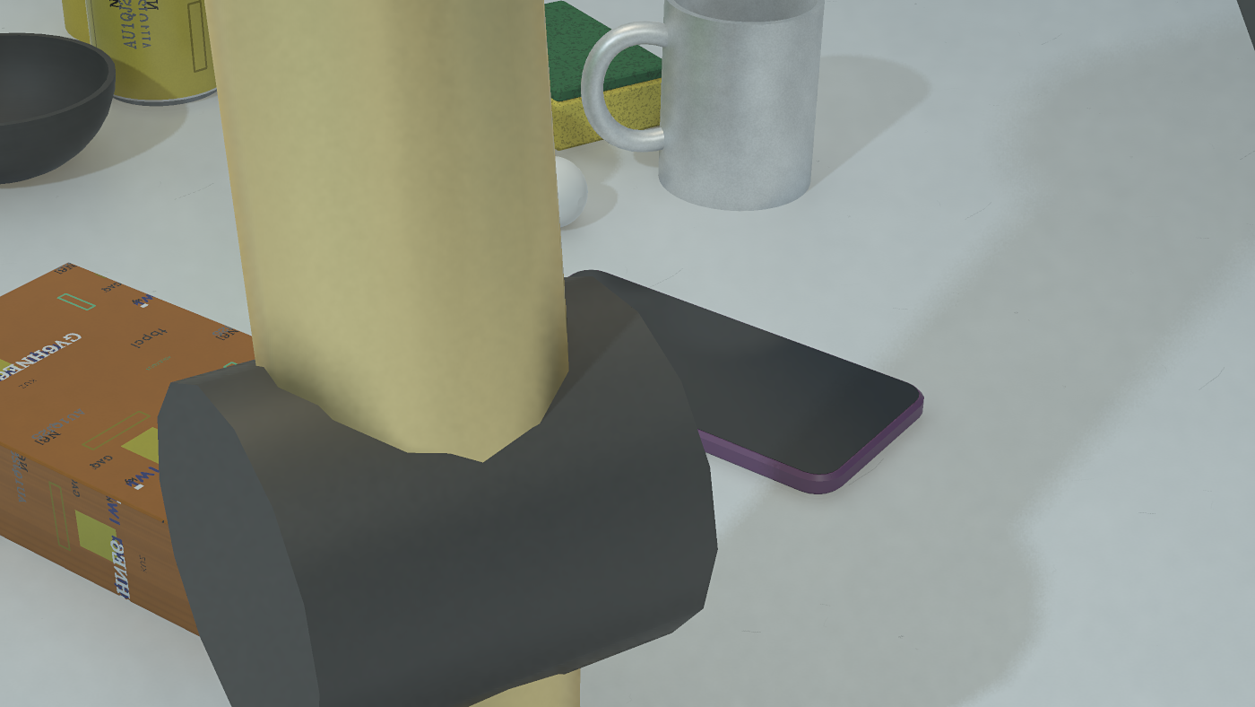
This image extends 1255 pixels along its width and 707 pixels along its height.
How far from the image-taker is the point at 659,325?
0.76m

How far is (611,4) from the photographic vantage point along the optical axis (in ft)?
3.54

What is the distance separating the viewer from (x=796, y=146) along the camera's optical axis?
2.824ft

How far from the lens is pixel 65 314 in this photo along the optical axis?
694 mm

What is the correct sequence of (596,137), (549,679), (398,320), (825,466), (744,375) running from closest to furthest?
(398,320) < (549,679) < (825,466) < (744,375) < (596,137)

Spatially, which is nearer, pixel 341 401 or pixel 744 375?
pixel 341 401

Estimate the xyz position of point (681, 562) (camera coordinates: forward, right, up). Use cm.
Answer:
(43.0, 1.2, -4.6)

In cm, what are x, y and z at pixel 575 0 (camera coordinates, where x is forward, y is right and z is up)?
(108.3, -2.9, 19.4)

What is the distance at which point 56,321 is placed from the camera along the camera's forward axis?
0.69 meters

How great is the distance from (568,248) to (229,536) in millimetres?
428

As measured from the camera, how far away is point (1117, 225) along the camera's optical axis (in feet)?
2.83

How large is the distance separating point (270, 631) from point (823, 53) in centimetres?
67.6

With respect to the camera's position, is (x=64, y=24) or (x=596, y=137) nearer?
(x=596, y=137)

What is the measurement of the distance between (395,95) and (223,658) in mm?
147

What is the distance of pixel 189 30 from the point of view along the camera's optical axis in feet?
3.05

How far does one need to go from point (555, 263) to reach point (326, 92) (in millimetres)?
65

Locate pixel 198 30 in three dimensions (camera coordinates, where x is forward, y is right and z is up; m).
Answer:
(0.935, -0.204, 0.153)

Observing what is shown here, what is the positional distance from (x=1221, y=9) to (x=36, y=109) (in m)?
0.64

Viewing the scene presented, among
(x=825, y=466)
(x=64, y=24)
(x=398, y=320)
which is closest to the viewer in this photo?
(x=398, y=320)

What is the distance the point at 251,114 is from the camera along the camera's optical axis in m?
0.38

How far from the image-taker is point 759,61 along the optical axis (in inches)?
32.67

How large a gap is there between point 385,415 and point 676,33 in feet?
1.55
